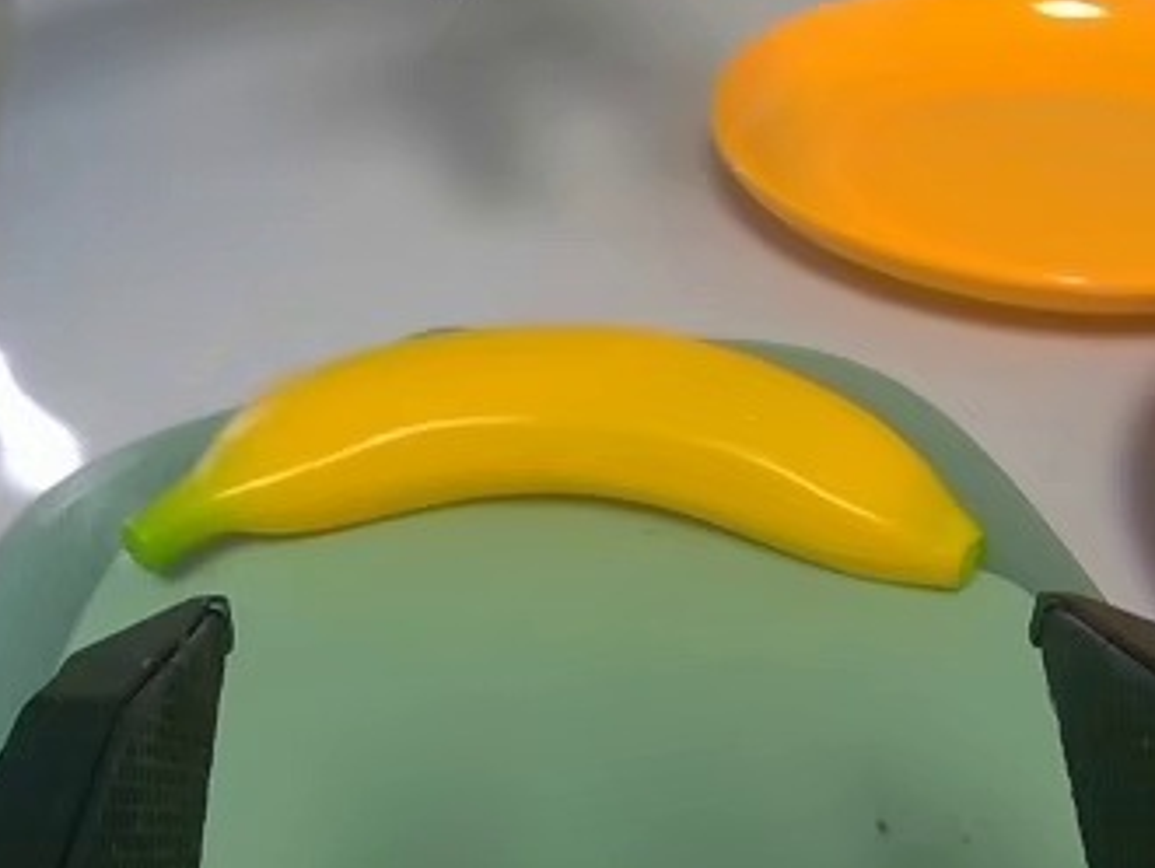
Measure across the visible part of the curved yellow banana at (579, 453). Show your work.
Real size ~ 14.0 cm
Endpoints: (216, 447), (923, 460)
Apparent size = sqrt((923 - 216)**2 + (460 - 447)**2) = 707 px
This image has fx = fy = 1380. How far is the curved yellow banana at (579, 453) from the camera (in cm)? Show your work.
Depth = focal length * real size / apparent size = 1380 * 14.0 / 707 = 27.3 cm
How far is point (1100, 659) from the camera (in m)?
0.114
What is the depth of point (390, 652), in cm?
25.9
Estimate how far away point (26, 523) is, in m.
0.299
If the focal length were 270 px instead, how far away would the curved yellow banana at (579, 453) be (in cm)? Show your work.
Depth = focal length * real size / apparent size = 270 * 14.0 / 707 = 5.3 cm
